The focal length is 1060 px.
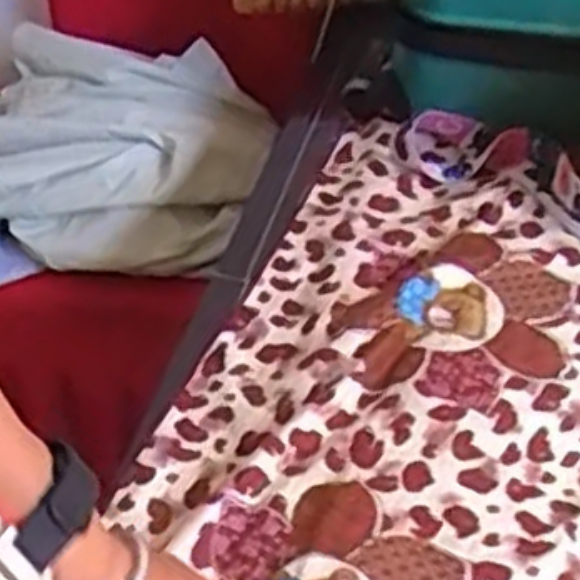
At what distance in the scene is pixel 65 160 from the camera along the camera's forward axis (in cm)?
120.9

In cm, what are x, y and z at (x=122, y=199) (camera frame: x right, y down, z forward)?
(-18.0, -9.8, 116.7)

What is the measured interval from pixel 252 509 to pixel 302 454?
5.5 cm

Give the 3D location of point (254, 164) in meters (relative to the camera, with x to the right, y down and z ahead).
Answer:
(-0.041, -0.145, 1.244)

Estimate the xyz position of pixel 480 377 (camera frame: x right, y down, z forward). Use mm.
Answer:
(143, 66, 791)

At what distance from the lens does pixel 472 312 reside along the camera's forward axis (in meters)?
0.85

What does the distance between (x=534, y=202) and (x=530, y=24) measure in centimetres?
15.4

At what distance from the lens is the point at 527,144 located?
0.96m

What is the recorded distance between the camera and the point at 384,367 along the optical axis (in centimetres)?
80.9

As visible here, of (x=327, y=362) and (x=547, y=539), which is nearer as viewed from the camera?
(x=547, y=539)

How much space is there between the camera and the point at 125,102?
49.05 inches

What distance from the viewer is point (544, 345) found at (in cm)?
82.2

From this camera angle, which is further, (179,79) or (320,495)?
(179,79)

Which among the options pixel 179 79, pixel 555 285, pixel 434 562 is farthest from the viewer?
pixel 179 79

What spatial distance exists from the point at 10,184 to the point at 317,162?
1.250 ft

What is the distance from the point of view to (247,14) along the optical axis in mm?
1278

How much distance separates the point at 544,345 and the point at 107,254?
1.759 feet

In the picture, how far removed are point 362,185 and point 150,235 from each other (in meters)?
0.29

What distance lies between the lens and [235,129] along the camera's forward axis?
4.243 feet

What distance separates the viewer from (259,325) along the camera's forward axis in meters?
0.87

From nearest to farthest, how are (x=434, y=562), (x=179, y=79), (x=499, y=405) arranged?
(x=434, y=562) < (x=499, y=405) < (x=179, y=79)

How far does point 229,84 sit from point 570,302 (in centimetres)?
60.9

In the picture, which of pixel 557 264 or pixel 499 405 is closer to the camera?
pixel 499 405
